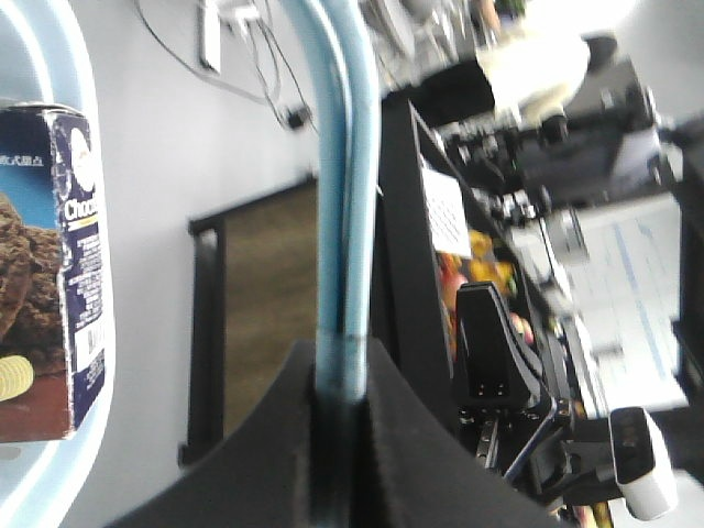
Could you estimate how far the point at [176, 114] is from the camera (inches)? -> approximately 62.0 inches
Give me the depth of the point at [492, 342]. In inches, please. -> approximately 14.1 inches
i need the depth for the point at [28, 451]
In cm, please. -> approximately 24.7 centimetres
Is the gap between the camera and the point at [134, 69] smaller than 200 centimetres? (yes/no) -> yes
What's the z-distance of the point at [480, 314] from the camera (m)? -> approximately 0.456 metres
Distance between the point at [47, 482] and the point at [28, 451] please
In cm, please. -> approximately 1.7 centimetres
